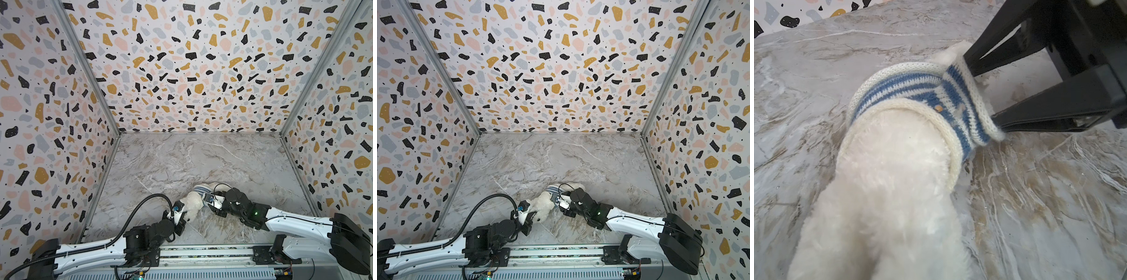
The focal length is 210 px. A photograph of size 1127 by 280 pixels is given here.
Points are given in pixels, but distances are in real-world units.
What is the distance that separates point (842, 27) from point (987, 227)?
1.731 feet

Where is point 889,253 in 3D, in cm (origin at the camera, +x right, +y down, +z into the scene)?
(-2.0, 4.1, 7.7)

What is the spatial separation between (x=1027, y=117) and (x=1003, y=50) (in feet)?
0.230

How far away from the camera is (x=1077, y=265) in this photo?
22.2 centimetres

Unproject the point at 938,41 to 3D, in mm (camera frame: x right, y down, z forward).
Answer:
(-8, -211, 484)

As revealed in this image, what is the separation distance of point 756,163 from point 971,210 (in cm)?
26.9

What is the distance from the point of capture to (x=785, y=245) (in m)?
0.178

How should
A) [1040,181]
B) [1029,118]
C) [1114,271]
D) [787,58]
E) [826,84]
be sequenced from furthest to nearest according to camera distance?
[787,58] > [826,84] > [1040,181] > [1114,271] > [1029,118]

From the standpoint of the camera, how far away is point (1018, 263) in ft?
0.697

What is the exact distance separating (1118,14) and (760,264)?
30.5cm

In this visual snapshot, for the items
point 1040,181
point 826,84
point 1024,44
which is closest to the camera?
point 1024,44

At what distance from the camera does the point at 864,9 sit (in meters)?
0.573

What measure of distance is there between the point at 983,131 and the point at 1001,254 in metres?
0.128

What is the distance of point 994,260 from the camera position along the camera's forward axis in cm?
21.0

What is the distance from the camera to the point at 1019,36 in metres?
0.179

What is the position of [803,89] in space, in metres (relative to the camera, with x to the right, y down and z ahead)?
(-0.239, -0.082, 0.321)

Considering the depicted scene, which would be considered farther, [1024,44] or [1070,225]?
[1070,225]

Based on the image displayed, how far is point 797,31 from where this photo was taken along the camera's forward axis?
17.79 inches

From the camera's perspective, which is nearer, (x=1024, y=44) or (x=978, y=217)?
(x=1024, y=44)

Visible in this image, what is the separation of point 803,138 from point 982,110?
24.5 centimetres

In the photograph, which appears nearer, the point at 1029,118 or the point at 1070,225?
the point at 1029,118

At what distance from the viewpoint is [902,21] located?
0.538 metres

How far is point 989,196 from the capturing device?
0.251 meters
